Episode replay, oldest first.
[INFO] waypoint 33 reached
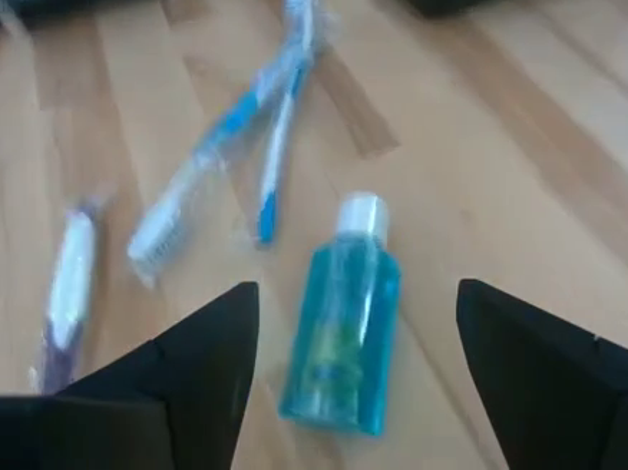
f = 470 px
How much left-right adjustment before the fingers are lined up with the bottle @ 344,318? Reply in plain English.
Around 0.2 centimetres to the left.
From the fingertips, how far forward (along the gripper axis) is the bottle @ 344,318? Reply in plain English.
Roughly 4.8 centimetres.
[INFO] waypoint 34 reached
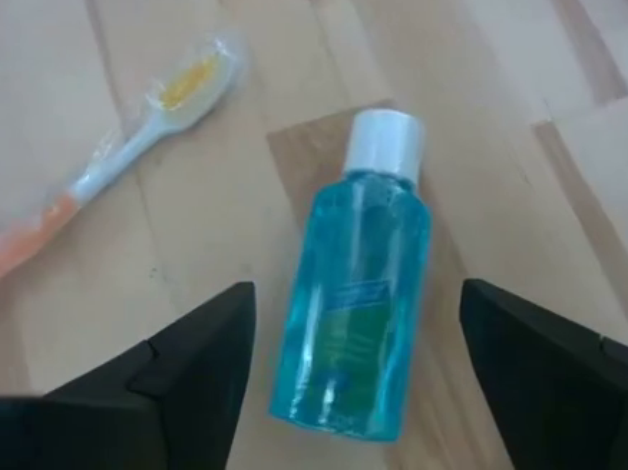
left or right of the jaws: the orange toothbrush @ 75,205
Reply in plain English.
For the orange toothbrush @ 75,205, it's left.
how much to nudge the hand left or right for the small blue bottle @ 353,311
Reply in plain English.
Approximately 0.2 centimetres to the left.
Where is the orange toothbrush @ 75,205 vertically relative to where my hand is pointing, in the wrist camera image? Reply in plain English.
The orange toothbrush @ 75,205 is 1.1 centimetres up.
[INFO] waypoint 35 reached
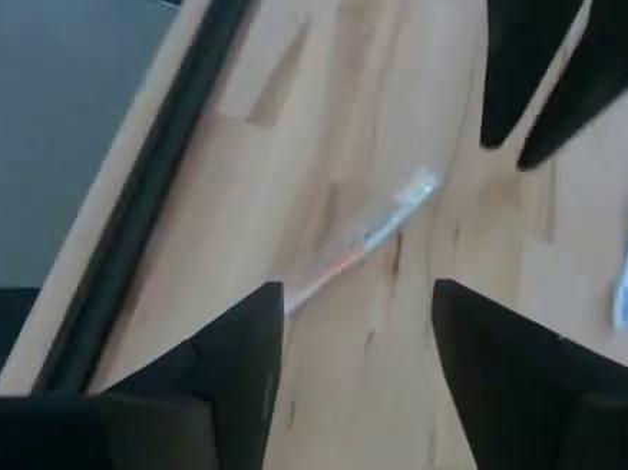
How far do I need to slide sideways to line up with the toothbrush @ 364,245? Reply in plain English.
From here, 1.7 centimetres to the right.
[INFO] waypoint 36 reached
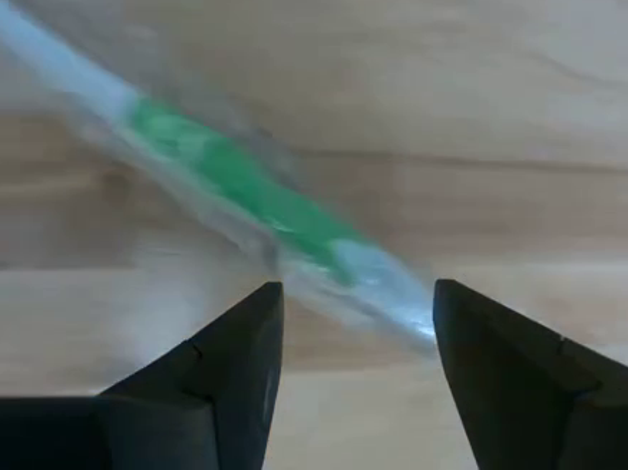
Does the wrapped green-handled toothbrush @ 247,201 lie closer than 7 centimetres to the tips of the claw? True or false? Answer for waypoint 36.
true
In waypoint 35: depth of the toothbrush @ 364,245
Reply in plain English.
About 29.1 centimetres.
